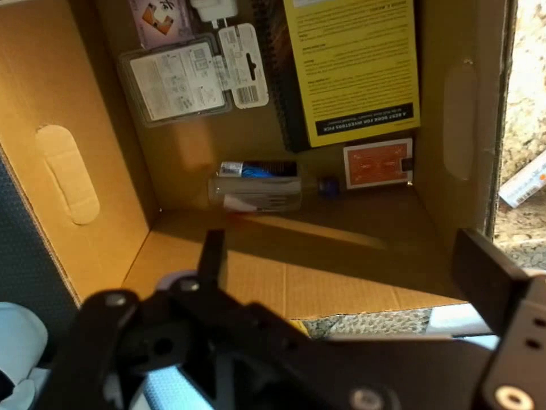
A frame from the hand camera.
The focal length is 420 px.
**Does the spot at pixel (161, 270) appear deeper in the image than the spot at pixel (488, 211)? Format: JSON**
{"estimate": true}

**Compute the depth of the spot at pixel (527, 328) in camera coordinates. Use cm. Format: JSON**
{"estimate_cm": 9.2}

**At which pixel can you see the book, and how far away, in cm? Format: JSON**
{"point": [356, 74], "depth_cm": 49.8}

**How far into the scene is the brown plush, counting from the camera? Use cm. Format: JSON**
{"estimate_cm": null}

